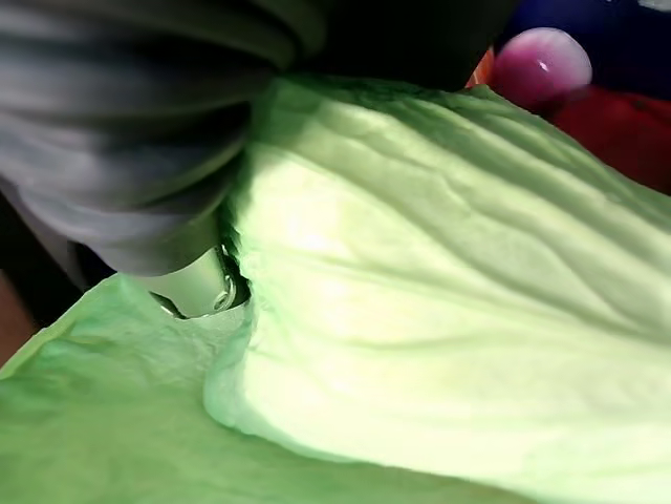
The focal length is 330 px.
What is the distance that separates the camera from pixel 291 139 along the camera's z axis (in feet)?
0.318

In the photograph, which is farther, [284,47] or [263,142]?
[263,142]

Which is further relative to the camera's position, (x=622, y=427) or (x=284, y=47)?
(x=622, y=427)

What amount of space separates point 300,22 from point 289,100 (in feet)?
0.098

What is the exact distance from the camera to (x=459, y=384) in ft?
0.272

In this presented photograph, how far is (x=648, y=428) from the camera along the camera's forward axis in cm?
8.2

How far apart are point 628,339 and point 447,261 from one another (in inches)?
1.99

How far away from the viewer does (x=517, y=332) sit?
0.080 metres

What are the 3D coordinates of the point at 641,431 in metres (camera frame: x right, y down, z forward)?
(0.083, 0.041, 0.084)

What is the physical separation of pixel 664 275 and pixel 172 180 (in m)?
0.119

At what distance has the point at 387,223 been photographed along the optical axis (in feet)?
0.267

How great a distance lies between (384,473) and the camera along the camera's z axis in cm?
10.9

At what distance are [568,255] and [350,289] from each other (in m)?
0.054

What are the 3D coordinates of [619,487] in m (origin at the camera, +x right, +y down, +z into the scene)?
(0.085, 0.061, 0.092)

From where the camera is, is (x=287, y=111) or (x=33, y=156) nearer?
(x=33, y=156)

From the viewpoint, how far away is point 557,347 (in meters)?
0.081

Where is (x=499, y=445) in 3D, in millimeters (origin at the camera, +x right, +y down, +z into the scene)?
(49, 48, 91)

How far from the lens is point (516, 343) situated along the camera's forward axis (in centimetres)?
8.0

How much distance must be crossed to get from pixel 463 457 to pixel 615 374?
4.3cm

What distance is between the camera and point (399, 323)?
0.271ft

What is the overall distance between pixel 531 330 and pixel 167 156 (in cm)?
9.3
